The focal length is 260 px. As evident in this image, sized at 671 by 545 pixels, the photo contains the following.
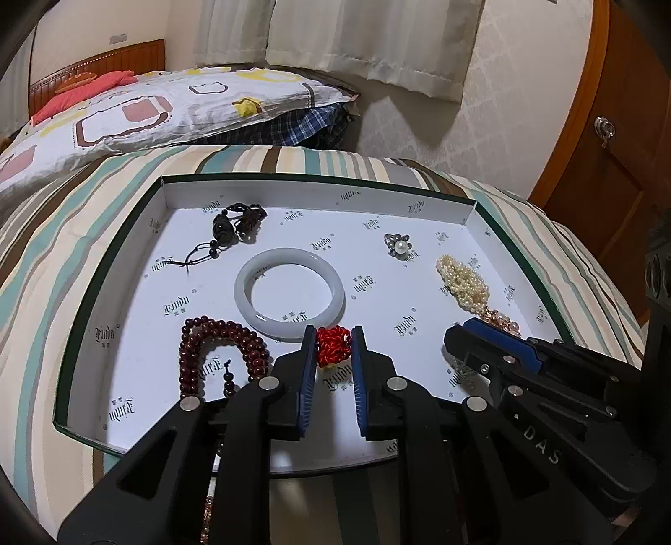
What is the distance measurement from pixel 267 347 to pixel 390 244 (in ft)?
0.414

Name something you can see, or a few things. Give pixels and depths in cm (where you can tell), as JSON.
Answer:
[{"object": "striped cover", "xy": [63, 235]}, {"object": "dark red bead strand", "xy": [218, 354]}, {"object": "shallow white box lid", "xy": [470, 212], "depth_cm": 26.5}, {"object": "pale white bangle", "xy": [289, 291]}, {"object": "patterned pillow", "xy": [76, 81]}, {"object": "red knotted ornament", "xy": [334, 352], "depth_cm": 11.5}]

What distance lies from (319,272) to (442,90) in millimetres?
750

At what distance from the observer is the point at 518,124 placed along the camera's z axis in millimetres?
554

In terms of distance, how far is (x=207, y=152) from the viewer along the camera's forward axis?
304 mm

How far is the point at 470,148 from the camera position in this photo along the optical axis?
0.702 m

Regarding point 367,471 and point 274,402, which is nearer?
point 274,402

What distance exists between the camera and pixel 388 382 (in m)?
0.078

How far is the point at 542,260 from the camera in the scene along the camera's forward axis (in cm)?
27.6

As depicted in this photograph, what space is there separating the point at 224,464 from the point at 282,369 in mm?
46

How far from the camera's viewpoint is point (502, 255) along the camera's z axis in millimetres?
222

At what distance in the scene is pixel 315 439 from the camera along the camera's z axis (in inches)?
4.17

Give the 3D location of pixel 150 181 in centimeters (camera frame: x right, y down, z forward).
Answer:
(-21.7, -10.5, 23.2)

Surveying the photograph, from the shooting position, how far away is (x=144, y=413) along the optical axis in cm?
9.0

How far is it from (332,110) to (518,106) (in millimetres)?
602

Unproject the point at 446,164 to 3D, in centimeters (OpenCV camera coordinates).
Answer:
(38.0, -36.9, 78.4)

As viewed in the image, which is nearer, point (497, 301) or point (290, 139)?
point (497, 301)

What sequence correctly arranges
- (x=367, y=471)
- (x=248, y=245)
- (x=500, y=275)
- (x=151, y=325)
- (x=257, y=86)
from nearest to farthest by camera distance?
(x=367, y=471) → (x=151, y=325) → (x=248, y=245) → (x=500, y=275) → (x=257, y=86)
